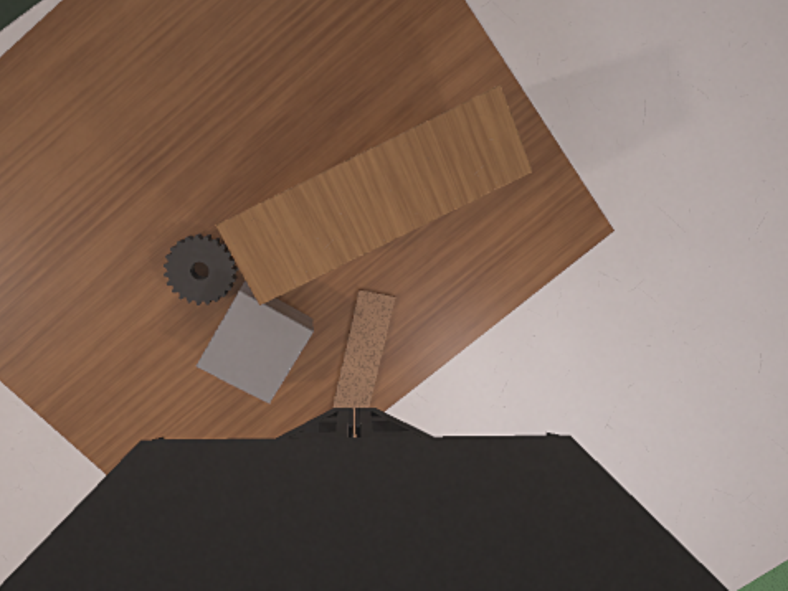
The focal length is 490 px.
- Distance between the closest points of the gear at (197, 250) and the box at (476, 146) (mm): 19 mm
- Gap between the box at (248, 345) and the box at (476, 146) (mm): 16 mm
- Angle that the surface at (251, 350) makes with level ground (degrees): 0 deg
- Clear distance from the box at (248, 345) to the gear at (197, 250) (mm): 6 mm
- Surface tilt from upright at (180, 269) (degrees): 89 deg
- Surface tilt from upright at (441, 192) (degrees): 90 deg
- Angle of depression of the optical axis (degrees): 73 deg
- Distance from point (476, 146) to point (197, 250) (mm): 225 mm
